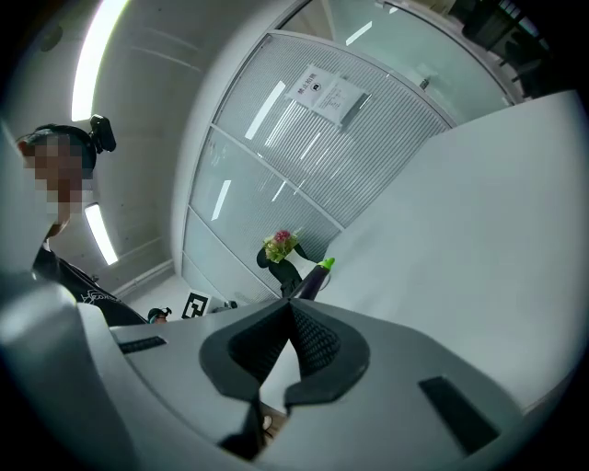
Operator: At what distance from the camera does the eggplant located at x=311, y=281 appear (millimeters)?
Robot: 230 millimeters or so.
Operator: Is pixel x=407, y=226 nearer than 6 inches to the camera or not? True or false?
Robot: false
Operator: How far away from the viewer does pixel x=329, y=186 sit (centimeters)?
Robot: It's about 95.8 centimeters away.
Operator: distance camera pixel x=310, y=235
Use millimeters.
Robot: The camera is 1149 millimeters from pixel x=310, y=235.
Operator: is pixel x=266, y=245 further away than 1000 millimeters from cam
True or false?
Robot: false
